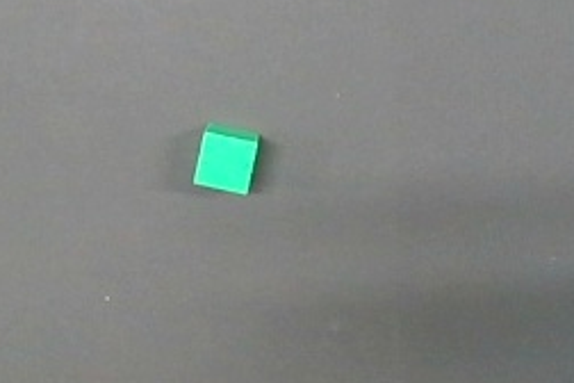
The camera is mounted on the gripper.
### Quick check: width of the green cube, in cm? A rough figure will do.
Approximately 4 centimetres.

